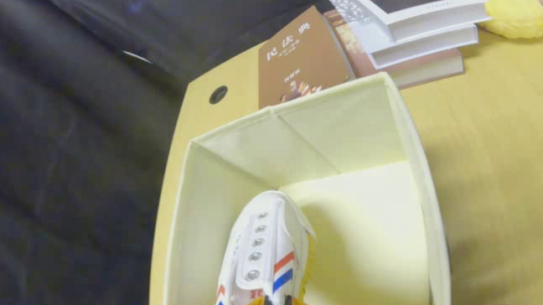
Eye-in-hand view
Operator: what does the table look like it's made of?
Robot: it looks like light-coloured wood or a wood-look laminate.
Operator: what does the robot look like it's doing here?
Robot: it seems to be putting a shoe into the storage box or taking it out.
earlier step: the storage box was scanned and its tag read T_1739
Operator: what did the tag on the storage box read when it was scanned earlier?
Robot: T_1739
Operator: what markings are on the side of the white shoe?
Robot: red and blue stripes
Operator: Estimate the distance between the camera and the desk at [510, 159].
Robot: 232 millimetres
